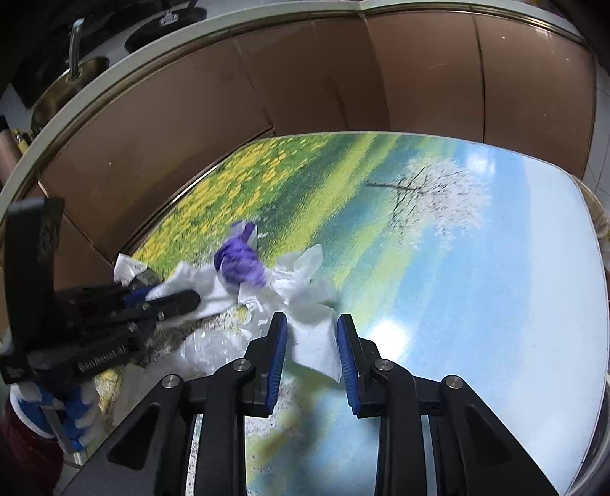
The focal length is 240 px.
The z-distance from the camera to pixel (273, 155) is thirty-five centimetres.
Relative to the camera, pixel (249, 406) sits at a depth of six centimetres.
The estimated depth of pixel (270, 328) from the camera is ten centimetres.
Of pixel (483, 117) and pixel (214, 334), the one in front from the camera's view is pixel (214, 334).
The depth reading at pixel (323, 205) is twenty-two centimetres.
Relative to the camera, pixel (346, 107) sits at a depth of seventy-two centimetres.
